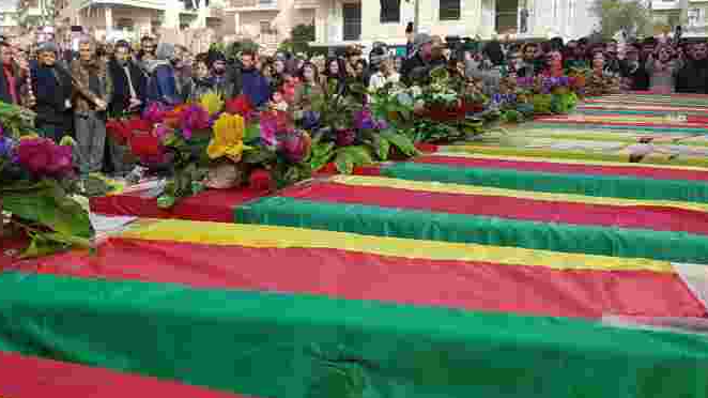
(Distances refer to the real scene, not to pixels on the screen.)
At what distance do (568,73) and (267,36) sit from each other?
81.6ft

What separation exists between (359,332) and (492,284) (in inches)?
14.3

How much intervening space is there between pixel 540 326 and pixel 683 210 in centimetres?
111

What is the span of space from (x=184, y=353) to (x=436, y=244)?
28.1 inches

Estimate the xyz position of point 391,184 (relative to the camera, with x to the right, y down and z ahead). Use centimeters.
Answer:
(13, -5, 261)

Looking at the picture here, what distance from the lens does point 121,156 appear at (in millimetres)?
5978

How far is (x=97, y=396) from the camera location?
1053mm

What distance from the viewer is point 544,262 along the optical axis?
64.2 inches

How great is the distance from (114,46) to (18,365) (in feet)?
20.9

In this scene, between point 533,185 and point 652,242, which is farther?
point 533,185

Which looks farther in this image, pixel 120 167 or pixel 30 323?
pixel 120 167

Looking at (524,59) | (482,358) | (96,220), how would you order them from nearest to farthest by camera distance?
(482,358) < (96,220) < (524,59)

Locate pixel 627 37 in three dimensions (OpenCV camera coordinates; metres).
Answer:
(4.93, -2.90, 13.77)

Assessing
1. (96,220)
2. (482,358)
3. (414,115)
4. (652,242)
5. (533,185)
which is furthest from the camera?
(414,115)

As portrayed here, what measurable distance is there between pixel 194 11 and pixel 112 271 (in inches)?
1423

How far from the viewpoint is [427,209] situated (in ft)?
7.28

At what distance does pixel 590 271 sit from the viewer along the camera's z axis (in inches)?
61.7

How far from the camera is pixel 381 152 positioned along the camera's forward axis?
3171 millimetres

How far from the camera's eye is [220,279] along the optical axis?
153cm

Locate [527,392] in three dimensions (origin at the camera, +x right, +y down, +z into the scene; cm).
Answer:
(27, 30, 116)

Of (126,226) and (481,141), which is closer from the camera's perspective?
(126,226)

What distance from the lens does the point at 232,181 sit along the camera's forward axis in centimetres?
250

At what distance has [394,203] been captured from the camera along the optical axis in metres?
2.30
